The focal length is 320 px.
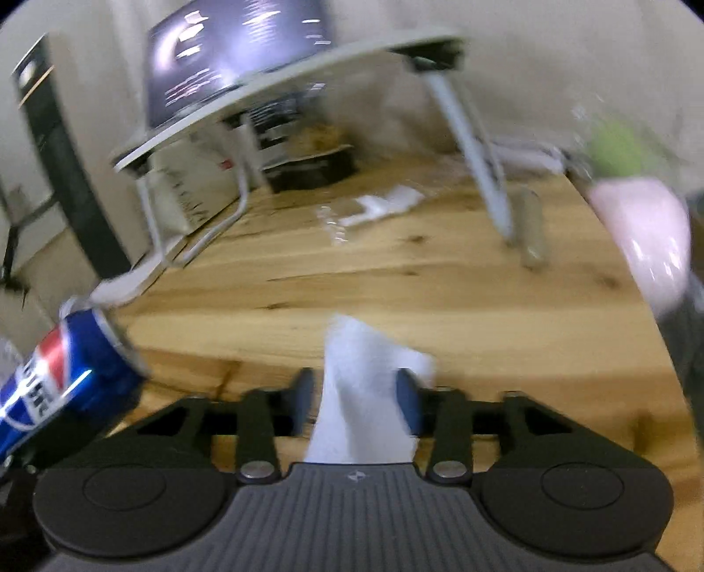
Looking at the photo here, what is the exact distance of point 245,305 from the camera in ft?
1.170

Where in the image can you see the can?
(66, 374)

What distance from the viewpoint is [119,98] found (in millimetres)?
563

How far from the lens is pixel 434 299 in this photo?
0.884 feet

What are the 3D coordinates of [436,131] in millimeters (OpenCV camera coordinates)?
(156, -315, 550)

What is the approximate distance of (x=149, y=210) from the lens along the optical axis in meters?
0.386

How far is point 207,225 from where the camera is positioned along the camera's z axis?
0.670m

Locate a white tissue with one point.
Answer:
(361, 387)

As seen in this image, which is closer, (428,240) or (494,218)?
(494,218)

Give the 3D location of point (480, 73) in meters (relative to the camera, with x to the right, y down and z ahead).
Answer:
(0.213, -0.378, 0.425)

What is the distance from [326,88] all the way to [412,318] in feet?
1.680

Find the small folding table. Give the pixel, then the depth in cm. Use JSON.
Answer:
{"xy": [282, 75], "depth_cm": 22.7}

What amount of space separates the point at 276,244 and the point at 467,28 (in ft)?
1.583

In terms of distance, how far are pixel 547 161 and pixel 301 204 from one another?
440mm

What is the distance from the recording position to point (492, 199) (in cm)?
25.4

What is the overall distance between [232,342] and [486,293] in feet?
0.791

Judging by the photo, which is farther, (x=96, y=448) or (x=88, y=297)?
(x=88, y=297)

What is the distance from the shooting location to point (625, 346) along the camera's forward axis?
16.5cm

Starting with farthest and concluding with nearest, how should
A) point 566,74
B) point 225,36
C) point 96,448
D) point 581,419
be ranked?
point 566,74
point 225,36
point 581,419
point 96,448

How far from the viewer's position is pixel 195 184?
631mm
